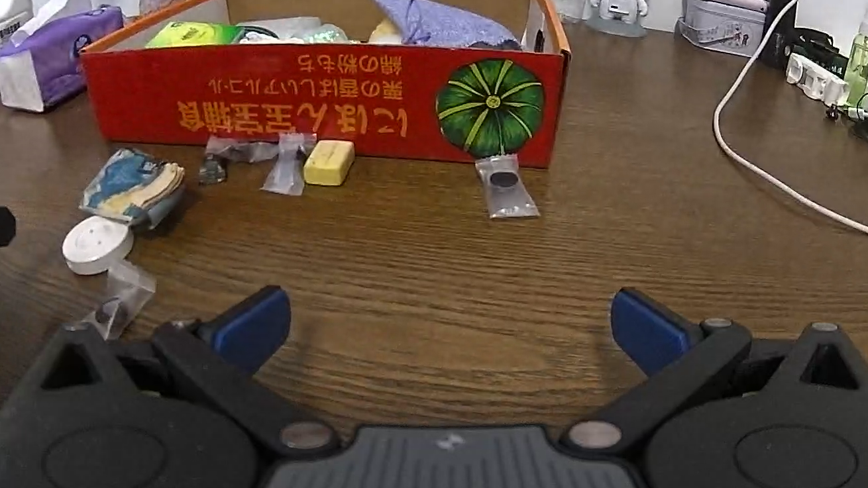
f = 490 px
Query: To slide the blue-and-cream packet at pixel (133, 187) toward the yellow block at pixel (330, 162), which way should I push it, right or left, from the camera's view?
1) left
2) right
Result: 2
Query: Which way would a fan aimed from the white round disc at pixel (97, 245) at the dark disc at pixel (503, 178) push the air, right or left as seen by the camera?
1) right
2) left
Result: 1
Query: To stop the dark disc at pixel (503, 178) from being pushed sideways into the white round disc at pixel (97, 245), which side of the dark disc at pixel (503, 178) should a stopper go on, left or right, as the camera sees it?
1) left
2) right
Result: 1
